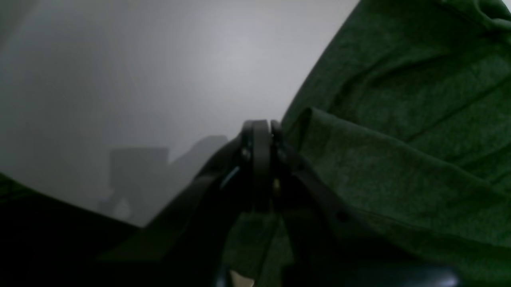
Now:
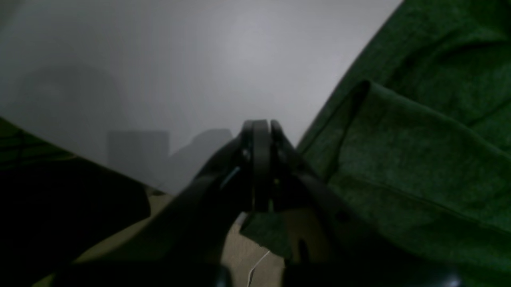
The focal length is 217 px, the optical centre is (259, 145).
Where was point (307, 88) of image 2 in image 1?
[258, 117]
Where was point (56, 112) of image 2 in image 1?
[31, 155]
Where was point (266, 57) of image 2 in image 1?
[218, 92]
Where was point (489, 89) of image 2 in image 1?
[423, 106]
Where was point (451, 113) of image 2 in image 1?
[391, 131]
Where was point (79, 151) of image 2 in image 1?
[53, 190]
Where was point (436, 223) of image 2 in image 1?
[389, 233]
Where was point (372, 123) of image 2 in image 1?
[319, 145]
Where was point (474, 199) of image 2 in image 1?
[421, 209]
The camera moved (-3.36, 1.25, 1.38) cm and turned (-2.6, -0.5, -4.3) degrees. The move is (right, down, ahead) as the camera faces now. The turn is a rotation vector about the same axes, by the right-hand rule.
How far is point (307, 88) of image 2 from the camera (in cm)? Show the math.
Match in image 1: (258, 117)
Lens distortion: small
Without the rotation = (258, 117) rotated by (2.6, 0.5, 4.3) degrees = (262, 107)
Disparity in x = 262 - 307 = -45 px
Pixels from centre = 262 - 259 = 3 px
Depth = (focal length · move right - pixels from centre · move ahead) / disparity = (217 · (-3.36) - 3 · 1.38) / (-45) = (-729.12 - 4.14) / (-45) = -733.26 / (-45) = 16.3 cm
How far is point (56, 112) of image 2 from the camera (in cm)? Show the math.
Match in image 1: (31, 155)
Lens distortion: too large to triangulate
Estimated depth ≈ 18.0 cm
